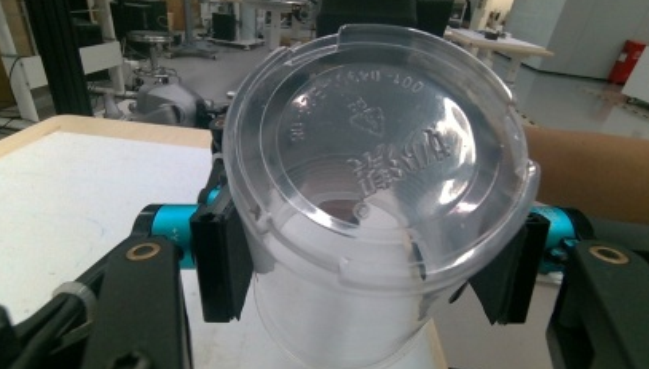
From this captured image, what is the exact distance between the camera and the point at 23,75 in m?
1.704

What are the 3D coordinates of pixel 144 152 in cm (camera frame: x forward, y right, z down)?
(49.1, -25.7, -4.5)

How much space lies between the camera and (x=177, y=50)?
3744mm

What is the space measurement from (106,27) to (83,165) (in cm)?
246.1

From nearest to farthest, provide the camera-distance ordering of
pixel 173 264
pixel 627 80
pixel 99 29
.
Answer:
pixel 173 264 < pixel 99 29 < pixel 627 80

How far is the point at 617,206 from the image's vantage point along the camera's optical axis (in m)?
0.275

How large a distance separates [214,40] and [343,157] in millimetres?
5015

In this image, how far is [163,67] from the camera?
2.928 meters

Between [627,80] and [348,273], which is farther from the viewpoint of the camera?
[627,80]

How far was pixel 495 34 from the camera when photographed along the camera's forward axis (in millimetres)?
2938

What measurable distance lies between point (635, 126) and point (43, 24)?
4.703 meters

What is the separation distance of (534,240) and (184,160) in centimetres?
47.9

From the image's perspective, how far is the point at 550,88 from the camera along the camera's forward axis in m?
4.651

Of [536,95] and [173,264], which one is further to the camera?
[536,95]

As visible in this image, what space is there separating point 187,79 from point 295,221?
10.998 feet

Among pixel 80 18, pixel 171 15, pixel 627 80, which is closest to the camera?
pixel 80 18

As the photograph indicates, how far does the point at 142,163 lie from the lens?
0.464m

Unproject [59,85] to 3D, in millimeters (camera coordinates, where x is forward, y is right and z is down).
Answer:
(1146, -888, -332)

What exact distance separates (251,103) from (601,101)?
18.606ft

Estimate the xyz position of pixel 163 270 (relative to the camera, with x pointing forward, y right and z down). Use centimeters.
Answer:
(6.4, -3.0, 1.6)

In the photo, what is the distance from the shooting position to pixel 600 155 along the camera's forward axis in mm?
277

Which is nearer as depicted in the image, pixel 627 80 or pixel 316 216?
pixel 316 216

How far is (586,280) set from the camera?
64mm
